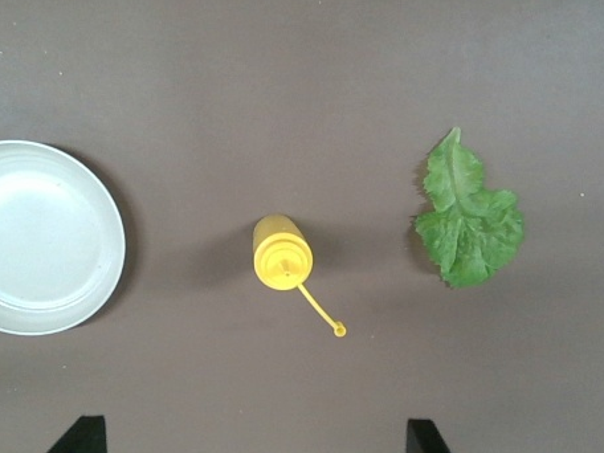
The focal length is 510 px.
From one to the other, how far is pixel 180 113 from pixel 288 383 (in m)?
0.318

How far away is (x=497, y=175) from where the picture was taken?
56.4 cm

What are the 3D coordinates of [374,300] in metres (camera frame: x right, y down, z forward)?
(0.081, 0.083, 0.573)

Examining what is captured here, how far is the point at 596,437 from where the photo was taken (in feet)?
2.062

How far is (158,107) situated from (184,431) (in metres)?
0.360

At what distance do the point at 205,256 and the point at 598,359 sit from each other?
48.1cm

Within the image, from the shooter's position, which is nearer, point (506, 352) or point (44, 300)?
point (44, 300)

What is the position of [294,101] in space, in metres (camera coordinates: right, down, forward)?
(-0.008, -0.128, 0.531)

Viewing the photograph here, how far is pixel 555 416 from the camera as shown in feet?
2.029

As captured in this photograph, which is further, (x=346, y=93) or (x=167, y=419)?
(x=167, y=419)

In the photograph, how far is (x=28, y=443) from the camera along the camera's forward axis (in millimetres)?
563

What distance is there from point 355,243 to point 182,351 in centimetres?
22.6

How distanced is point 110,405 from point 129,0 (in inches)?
16.90

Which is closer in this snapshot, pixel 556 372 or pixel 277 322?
pixel 277 322

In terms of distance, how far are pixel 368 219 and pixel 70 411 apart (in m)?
0.396

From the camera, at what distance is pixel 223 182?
53.7cm

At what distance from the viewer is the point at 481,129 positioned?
1.816 ft

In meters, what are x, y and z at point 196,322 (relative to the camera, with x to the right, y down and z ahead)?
(-0.116, 0.106, 0.559)

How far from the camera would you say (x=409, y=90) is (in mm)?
540

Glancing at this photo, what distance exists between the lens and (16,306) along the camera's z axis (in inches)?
20.74

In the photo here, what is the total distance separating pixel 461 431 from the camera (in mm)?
610
